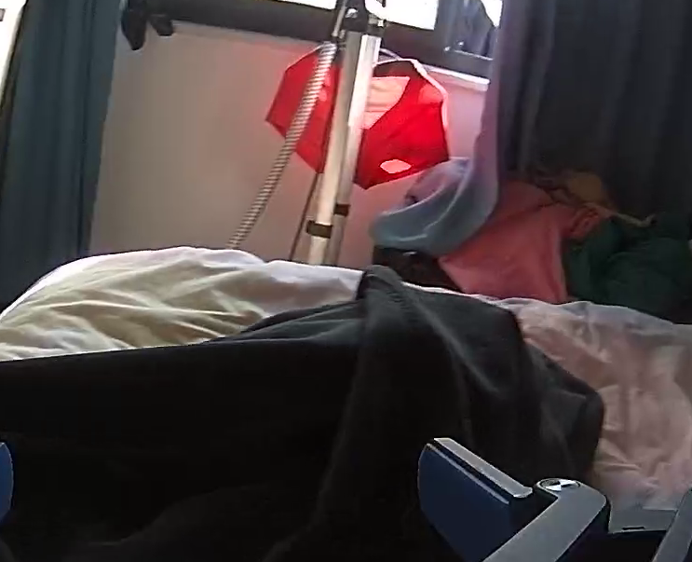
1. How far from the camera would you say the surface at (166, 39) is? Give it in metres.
1.77 m.
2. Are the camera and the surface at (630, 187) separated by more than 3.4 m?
No.
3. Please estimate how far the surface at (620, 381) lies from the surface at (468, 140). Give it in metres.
1.07 m.
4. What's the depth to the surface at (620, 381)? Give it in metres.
0.76 m.
